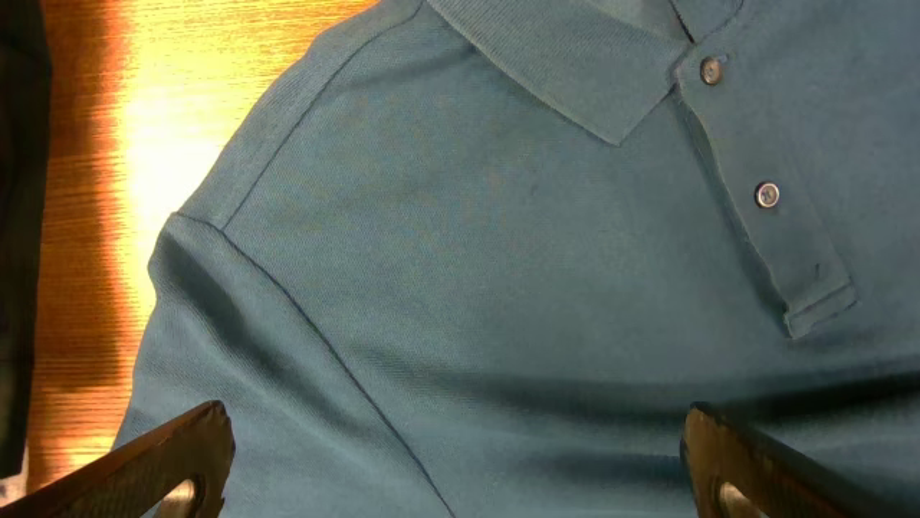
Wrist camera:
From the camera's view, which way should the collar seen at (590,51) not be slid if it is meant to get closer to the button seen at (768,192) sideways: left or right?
left
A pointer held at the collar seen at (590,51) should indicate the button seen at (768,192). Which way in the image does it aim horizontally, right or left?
right
